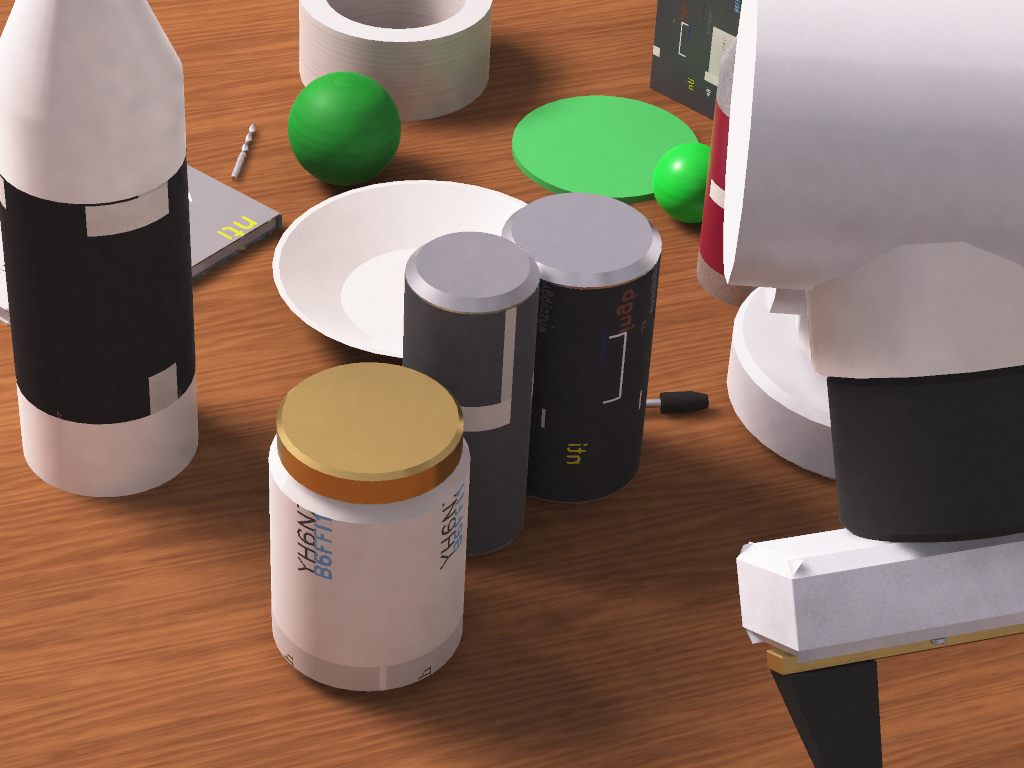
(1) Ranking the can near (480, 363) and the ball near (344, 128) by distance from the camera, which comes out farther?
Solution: ball
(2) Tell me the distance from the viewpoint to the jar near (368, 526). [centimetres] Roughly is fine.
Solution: 90
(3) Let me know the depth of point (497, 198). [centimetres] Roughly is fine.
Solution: 120
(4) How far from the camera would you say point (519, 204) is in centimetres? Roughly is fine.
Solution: 120
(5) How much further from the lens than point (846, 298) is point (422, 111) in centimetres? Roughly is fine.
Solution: 57
